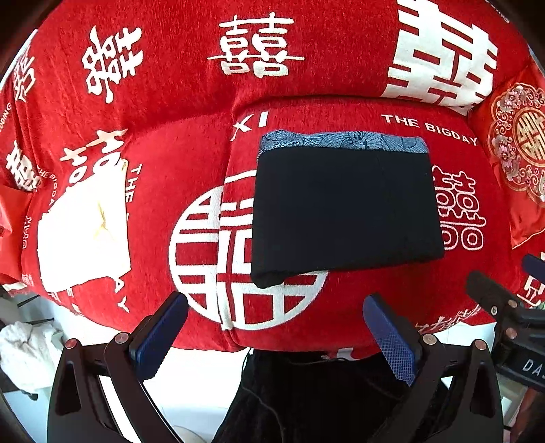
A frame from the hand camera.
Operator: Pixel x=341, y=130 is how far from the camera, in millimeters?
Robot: around 358 millimeters
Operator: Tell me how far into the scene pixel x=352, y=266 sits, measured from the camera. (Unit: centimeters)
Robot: around 23.9 centimeters
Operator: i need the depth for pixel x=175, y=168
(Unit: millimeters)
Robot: around 387 millimeters
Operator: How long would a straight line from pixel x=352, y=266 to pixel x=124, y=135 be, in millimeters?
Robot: around 620 millimeters
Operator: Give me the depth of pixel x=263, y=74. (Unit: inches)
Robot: around 12.4 inches
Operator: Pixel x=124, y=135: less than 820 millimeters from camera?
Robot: yes
